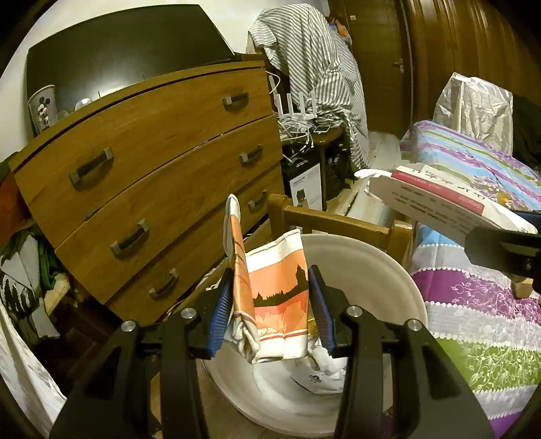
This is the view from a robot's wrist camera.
Does point (396, 188) lie farther from the camera than point (97, 213)?
1. Yes
2. No
2. No
Does point (286, 108) lie farther from the camera than point (225, 377)?
1. Yes
2. No
1. Yes
Does point (385, 95) lie farther from the camera than point (118, 208)?
1. Yes
2. No
1. Yes
Need depth of point (295, 302) from the camera.
1. 0.057 m
2. 0.099 m
3. 0.032 m
2. 0.099 m
How far do you reckon point (97, 213) is from point (225, 377)?
1. 0.549 m
2. 0.385 m
2. 0.385 m
distance point (295, 302) and point (385, 95)
1. 2.646 m
2. 3.999 m
1. 2.646 m
